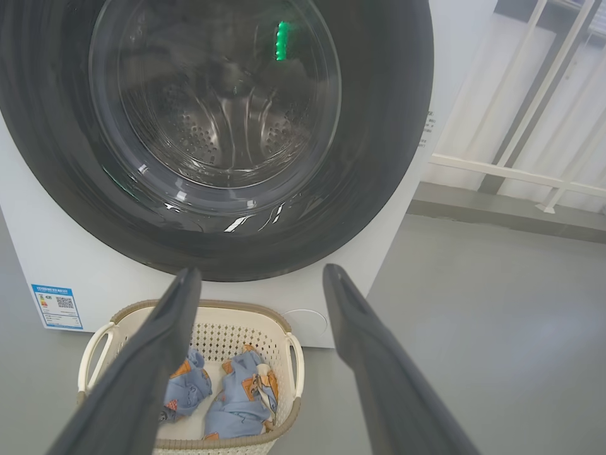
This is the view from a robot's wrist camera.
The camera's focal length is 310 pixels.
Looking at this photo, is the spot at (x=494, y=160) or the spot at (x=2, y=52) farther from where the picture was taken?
spot at (x=494, y=160)
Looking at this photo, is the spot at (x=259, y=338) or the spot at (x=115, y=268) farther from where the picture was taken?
spot at (x=259, y=338)
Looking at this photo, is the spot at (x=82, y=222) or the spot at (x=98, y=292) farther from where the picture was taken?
spot at (x=98, y=292)
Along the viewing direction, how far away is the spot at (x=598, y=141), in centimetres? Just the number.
126.1
